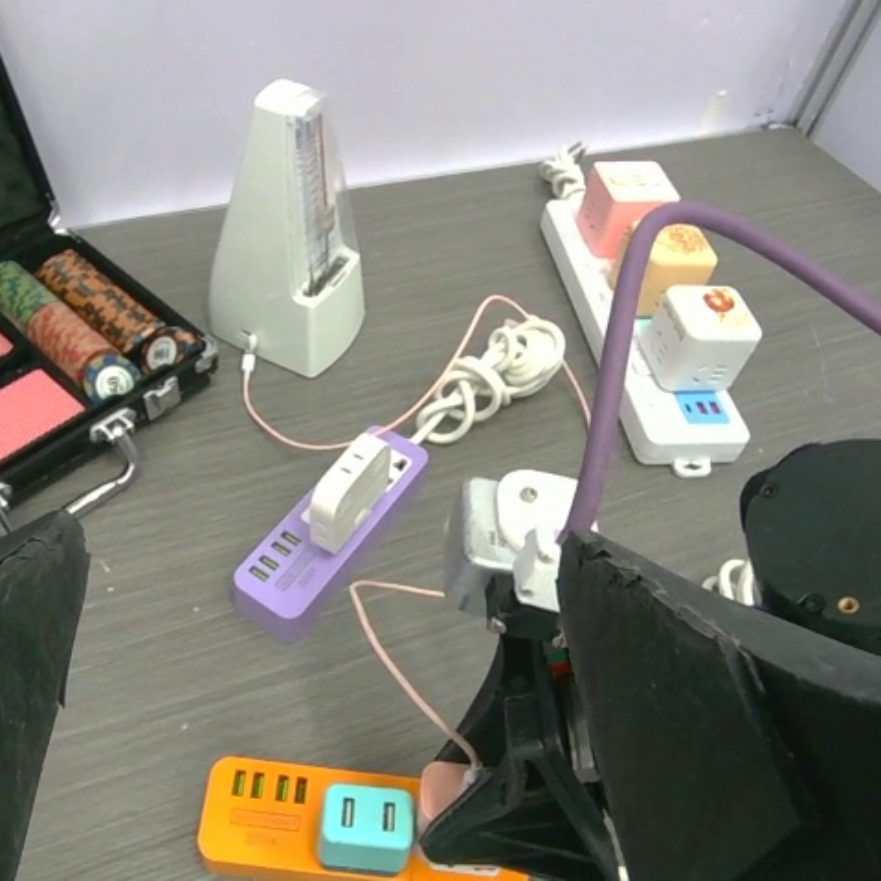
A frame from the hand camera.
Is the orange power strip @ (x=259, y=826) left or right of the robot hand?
Left.
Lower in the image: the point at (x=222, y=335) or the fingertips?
The fingertips.
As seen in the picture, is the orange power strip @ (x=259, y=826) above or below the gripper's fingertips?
Below.
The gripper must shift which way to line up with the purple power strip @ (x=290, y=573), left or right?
Left.
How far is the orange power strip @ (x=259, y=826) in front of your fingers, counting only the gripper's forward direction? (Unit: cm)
2.2 cm.
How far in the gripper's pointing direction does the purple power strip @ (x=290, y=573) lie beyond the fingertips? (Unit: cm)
16.3 cm.
